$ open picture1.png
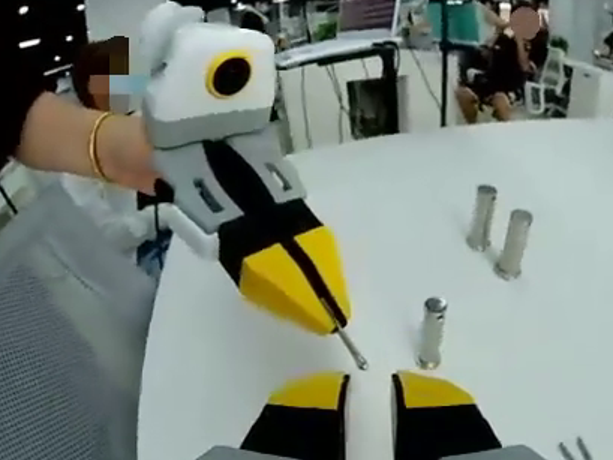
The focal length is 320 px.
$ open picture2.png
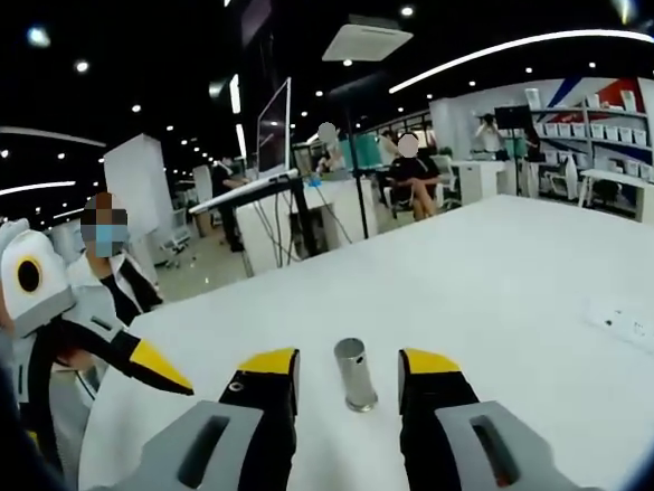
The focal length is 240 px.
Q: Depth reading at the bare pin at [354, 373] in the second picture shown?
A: approximately 5 inches
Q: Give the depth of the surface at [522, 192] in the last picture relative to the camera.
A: approximately 108 inches
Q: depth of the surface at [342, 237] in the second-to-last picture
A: approximately 13 inches
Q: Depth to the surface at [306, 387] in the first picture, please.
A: approximately 4 inches
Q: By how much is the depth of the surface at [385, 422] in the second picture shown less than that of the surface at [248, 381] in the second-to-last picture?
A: 3 inches
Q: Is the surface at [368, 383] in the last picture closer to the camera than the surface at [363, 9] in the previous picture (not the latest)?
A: yes
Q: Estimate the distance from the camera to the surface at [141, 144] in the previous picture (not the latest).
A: approximately 8 inches
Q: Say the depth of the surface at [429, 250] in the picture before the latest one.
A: approximately 12 inches
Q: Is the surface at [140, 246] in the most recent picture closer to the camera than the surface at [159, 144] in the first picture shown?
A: no
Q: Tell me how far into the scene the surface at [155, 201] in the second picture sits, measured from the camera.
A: approximately 125 inches
